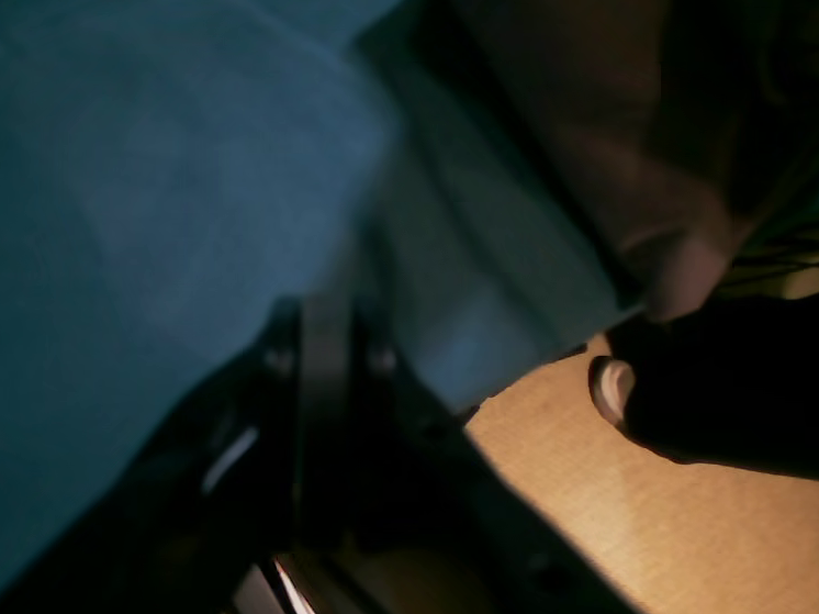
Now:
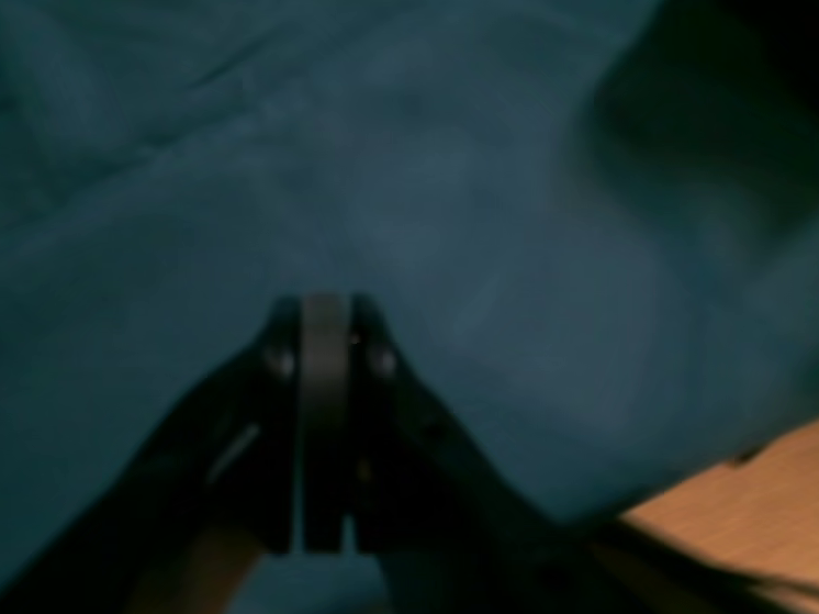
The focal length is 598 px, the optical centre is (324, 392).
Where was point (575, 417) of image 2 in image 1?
hidden
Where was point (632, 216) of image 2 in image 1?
[331, 220]
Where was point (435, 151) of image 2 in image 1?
[145, 128]
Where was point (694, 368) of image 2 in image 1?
hidden
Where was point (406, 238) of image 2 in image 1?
[113, 217]
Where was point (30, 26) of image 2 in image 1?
out of view
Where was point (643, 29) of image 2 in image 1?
[344, 48]
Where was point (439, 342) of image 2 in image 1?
[147, 327]
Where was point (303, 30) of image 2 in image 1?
out of view
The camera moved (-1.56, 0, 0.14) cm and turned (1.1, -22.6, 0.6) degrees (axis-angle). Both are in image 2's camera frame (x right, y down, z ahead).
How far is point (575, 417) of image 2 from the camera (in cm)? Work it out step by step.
Same point in image 1: hidden, so can't triangulate
Depth by eye ≈ 17.7 cm
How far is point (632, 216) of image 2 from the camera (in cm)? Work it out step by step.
Same point in image 1: (331, 220)
Lens distortion: small
Corrected for the turn = (331, 220) rotated by (-1.1, 22.6, -0.6) degrees = (578, 217)
Parallax in x = 578 - 632 = -54 px
Pixels from centre = 578 - 324 = 254 px
Depth = (focal length · move right - pixels from centre · move ahead) / parallax = (598 · (-1.56) - 254 · 0.14) / (-54) = (-932.88 - 35.56) / (-54) = -968.44 / (-54) = 17.9 cm
